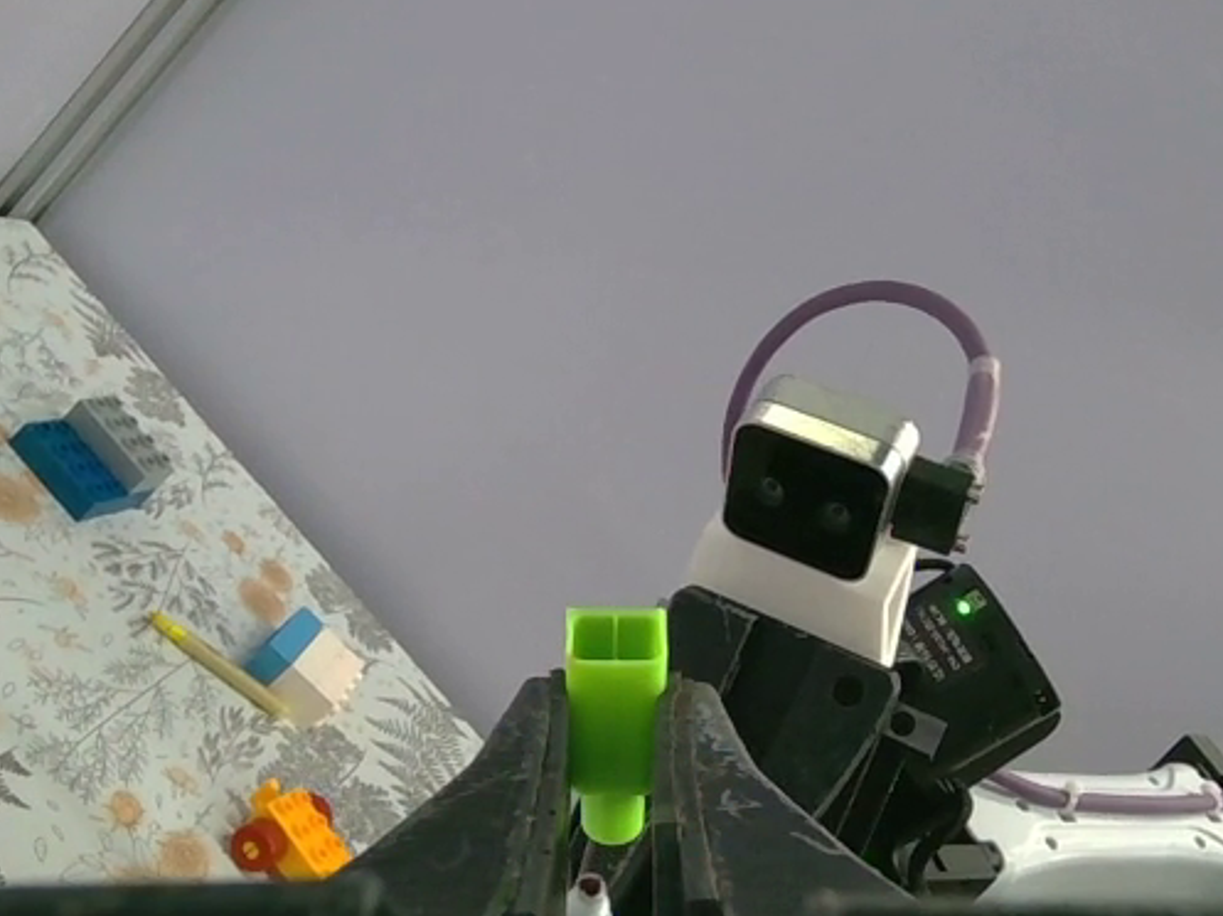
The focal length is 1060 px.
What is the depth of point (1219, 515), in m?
0.760
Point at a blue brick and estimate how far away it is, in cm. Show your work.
Pixel: (79, 481)
Opposite edges: (20, 427), (116, 511)
Apparent size = √((116 - 20)² + (511 - 427)²) = 128 px
Physical size ≈ 7.4 cm
Depth = focal length · physical size / apparent size = 1060 · 7.4 / 128 = 61.3 cm
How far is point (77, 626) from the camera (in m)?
0.590
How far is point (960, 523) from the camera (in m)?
0.264
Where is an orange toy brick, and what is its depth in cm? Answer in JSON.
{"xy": [291, 845], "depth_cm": 57.5}
